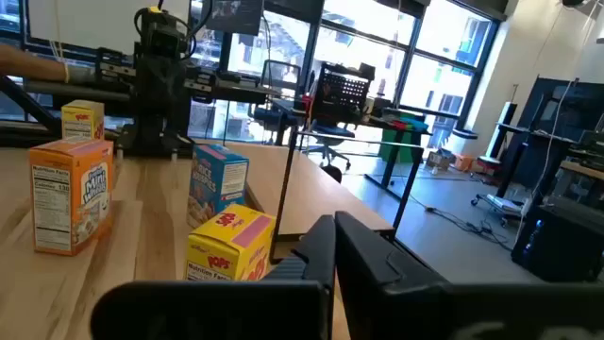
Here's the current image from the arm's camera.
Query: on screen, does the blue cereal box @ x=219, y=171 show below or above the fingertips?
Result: above
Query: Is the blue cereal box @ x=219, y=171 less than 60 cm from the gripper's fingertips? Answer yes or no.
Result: yes
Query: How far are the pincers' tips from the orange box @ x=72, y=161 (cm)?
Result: 31.9
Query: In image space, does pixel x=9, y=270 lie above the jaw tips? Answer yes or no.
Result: no
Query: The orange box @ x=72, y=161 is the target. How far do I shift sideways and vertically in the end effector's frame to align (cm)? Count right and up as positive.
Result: [-24.9, -4.4]
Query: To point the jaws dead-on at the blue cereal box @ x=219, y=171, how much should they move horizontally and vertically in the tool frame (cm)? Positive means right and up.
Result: [-12.4, -8.5]
